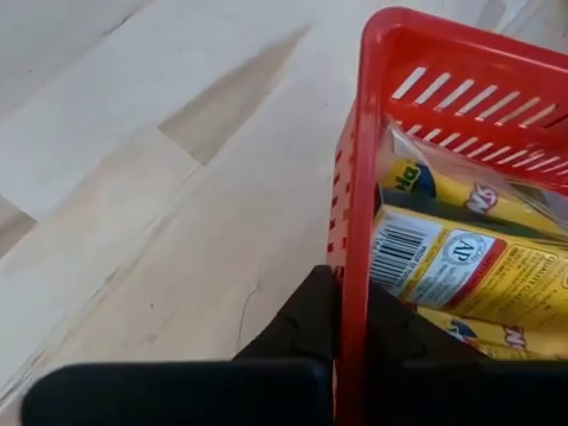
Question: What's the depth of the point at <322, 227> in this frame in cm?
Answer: 21.7 cm, roughly.

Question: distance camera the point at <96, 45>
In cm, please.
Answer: I'd estimate 20.2 cm.

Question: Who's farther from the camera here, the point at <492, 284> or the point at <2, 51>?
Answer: It would be the point at <2, 51>.

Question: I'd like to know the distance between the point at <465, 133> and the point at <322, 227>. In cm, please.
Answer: That's roughly 10.8 cm.

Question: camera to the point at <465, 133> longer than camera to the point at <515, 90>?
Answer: yes

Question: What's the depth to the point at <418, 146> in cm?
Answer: I'd say 10.8 cm.

